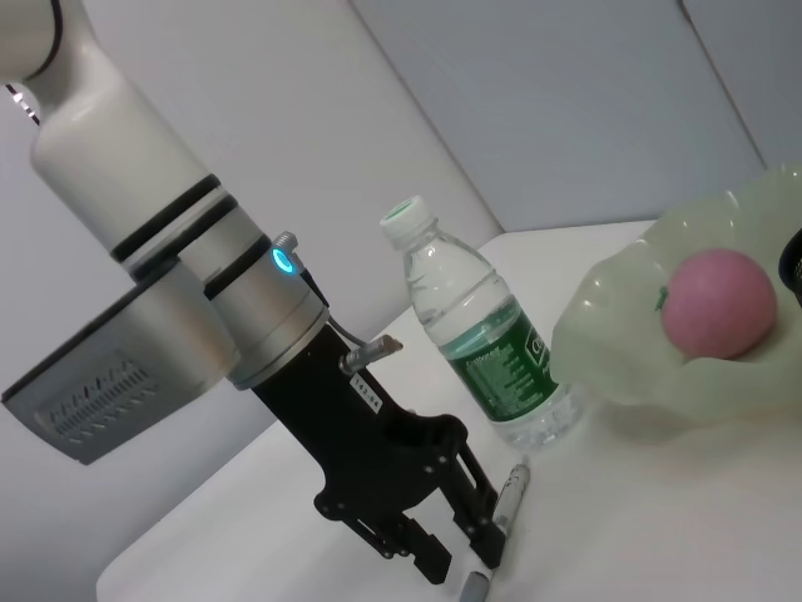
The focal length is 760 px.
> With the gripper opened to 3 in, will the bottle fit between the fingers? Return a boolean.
true
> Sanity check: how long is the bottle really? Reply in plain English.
The estimate for the length of the bottle is 7 in.
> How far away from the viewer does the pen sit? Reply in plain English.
From the viewpoint of this photo, the pen is 18 in away.
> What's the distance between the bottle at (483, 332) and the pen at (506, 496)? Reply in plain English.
The distance from the bottle to the pen is 4 in.
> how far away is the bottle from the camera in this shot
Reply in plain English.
The bottle appears at a camera distance of 18 in.
